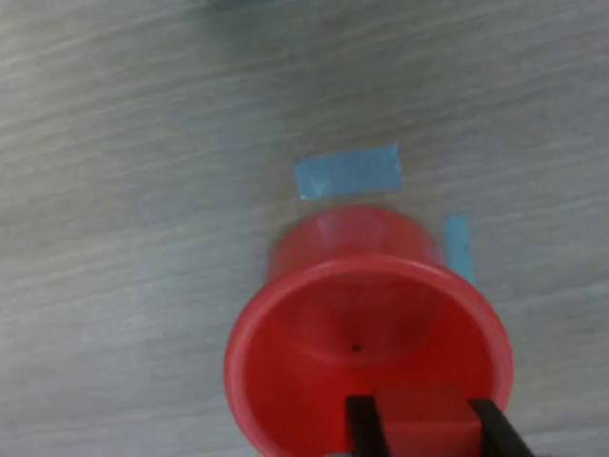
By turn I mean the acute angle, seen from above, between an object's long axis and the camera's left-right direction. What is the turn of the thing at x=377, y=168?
Approximately 9°.
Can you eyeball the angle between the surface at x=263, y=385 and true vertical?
Approximately 2°.
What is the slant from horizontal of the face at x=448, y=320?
Approximately 89°.
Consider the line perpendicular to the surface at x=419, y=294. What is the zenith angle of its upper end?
Approximately 13°.
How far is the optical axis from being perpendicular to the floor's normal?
Approximately 68°.
